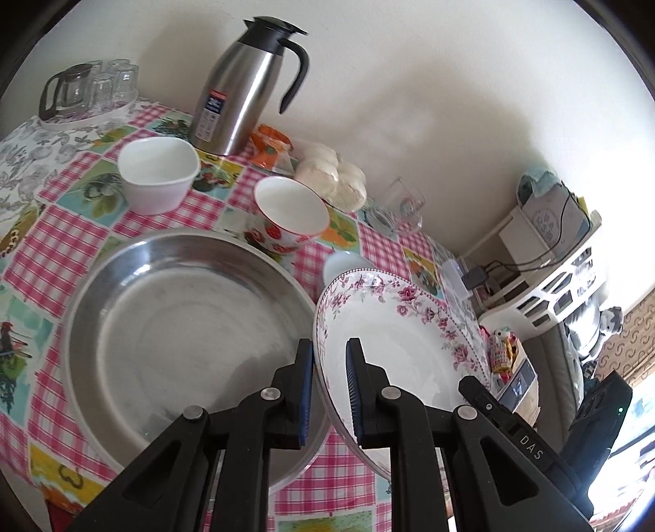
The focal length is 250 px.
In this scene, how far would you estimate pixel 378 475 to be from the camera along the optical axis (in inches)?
8.98

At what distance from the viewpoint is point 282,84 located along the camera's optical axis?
1.387 ft

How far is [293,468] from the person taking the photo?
146 mm

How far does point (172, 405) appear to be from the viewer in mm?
152

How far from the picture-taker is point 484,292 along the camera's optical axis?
754 millimetres

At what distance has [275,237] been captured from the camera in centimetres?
29.8

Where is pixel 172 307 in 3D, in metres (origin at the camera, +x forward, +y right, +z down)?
(0.193, -0.137, 0.023)

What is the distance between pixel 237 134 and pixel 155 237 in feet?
0.989

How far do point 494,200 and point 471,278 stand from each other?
0.289m

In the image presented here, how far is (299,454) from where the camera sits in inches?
6.32

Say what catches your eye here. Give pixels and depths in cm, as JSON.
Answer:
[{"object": "steel jug", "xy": [242, 90], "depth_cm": 30.7}, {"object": "white bowl", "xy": [158, 172], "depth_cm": 28.2}, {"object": "plate", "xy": [403, 327], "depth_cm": 20.0}, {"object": "strawberry bowl", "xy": [291, 215], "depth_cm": 36.6}, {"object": "wide steel basin", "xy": [184, 340], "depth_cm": 18.8}]

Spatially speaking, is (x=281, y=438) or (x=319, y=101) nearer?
(x=281, y=438)

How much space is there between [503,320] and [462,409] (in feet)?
2.334

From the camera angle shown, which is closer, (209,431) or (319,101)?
(209,431)

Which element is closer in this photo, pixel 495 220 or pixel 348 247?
pixel 348 247

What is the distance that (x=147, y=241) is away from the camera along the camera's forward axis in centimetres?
17.9

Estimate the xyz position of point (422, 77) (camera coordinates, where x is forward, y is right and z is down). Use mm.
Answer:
(394, 215, -459)

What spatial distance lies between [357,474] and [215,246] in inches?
11.31
